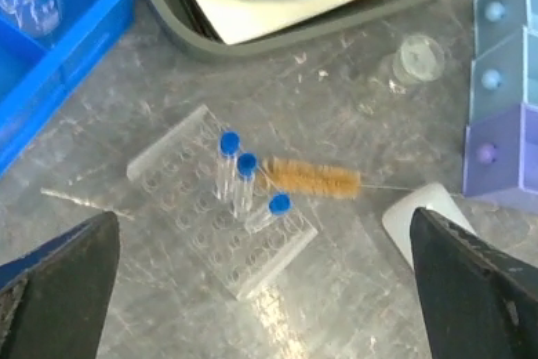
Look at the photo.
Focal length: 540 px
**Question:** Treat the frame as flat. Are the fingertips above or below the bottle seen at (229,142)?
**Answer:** below

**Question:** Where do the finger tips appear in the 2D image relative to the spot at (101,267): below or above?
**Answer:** above

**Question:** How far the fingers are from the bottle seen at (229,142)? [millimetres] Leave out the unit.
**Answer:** 211

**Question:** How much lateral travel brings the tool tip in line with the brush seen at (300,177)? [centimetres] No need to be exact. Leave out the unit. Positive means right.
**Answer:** 3

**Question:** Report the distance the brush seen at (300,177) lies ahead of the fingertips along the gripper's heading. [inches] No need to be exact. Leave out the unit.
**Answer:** 7

